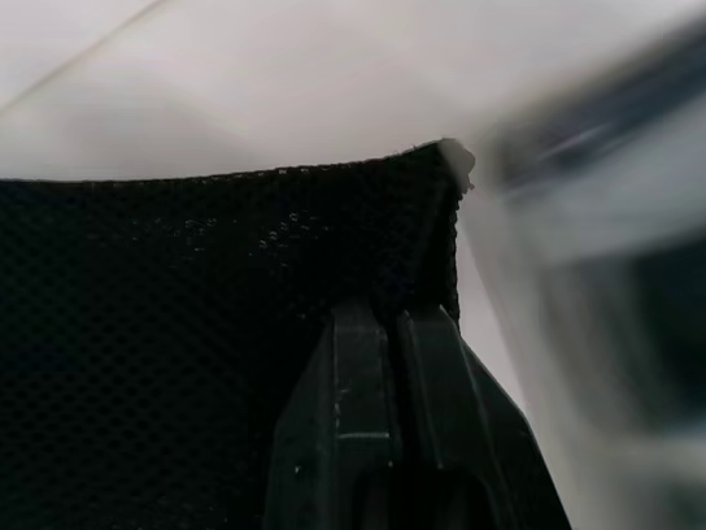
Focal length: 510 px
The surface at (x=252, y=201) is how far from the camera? approximately 118 mm
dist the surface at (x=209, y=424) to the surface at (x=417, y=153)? approximately 72 mm
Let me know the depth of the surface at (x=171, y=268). approximately 119 mm
